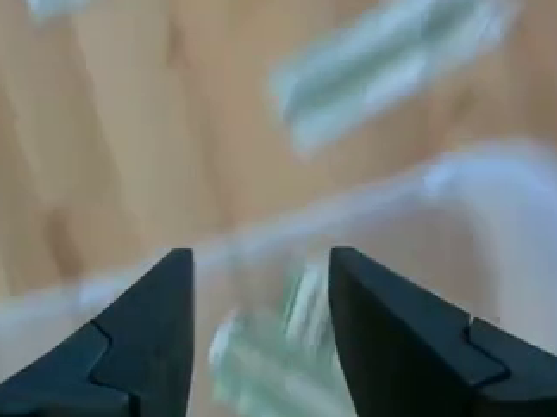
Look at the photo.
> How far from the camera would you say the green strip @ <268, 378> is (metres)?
0.228 m
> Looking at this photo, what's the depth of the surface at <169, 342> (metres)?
0.074 m
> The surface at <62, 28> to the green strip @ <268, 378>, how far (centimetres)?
17.8 cm
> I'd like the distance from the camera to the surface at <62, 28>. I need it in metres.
0.245 m
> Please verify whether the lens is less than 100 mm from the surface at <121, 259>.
no
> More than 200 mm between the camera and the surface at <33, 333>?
yes
